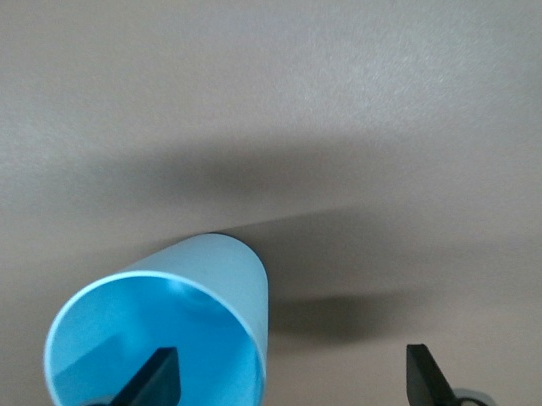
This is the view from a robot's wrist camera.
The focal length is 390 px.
Question: Are my fingertips within 2 cm of the cup located at x=237, y=268? True or false?
Answer: False

